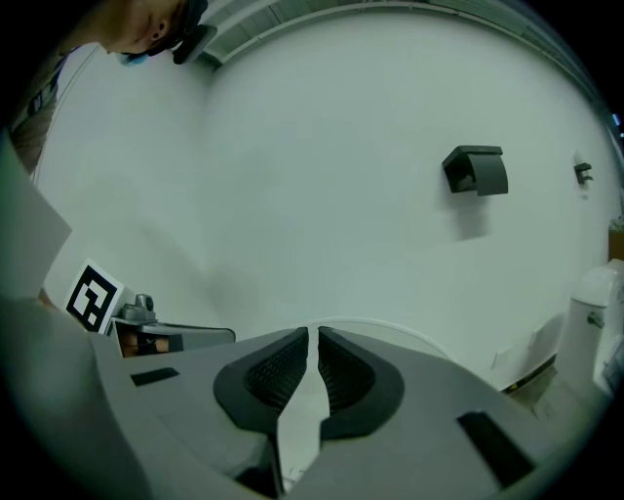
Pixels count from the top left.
the surface at (225,283) depth: 61 centimetres.
real distance the surface at (355,160) to the surface at (430,204): 25 centimetres.
nearer of the surface at (355,160) and the surface at (430,204): The surface at (430,204).
more distant of the surface at (413,335) / the surface at (221,293): The surface at (221,293).
real distance the surface at (225,283) to the surface at (303,278): 39 centimetres.
the surface at (186,212) depth estimate: 59 centimetres.
the surface at (303,278) camera range: 48 centimetres.
